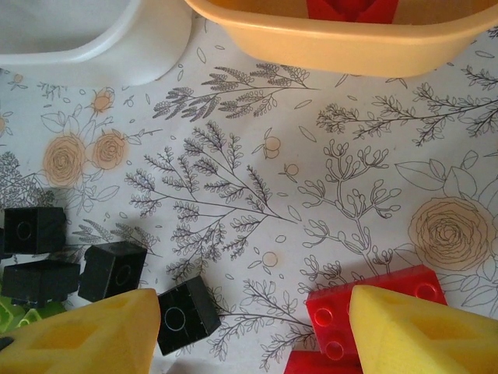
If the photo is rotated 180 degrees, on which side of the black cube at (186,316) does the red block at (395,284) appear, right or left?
Left

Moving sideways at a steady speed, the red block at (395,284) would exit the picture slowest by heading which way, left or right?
Left

